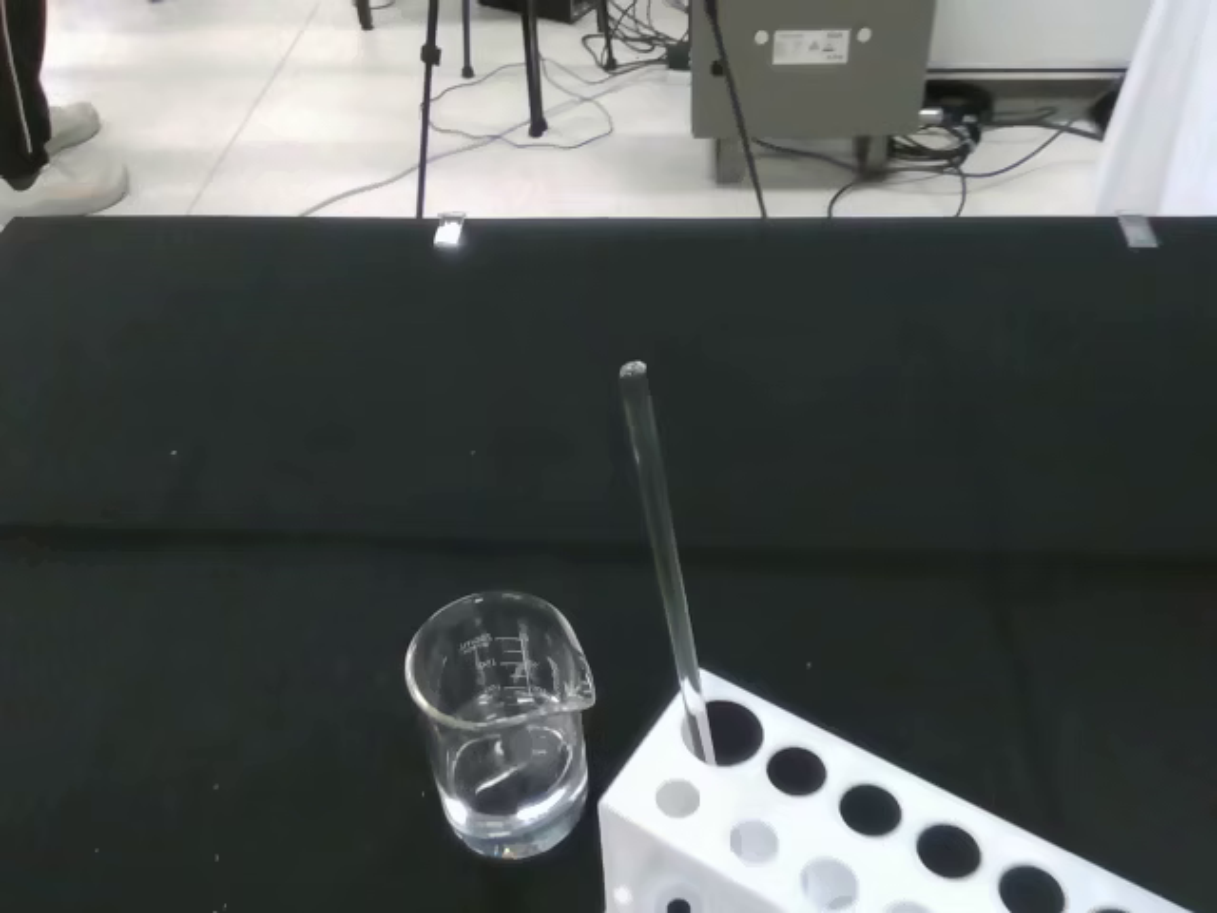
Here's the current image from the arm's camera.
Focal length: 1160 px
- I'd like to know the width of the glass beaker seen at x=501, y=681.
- 66 millimetres
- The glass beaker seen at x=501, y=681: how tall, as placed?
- 100 millimetres
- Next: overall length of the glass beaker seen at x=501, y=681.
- 115 millimetres
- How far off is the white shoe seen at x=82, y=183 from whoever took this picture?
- 2384 millimetres
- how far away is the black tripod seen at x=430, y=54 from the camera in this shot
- 2070 millimetres
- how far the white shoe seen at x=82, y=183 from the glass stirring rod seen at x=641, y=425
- 2367 millimetres
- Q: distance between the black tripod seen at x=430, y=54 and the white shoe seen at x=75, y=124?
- 951 millimetres
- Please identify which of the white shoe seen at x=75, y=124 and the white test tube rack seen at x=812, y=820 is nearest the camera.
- the white test tube rack
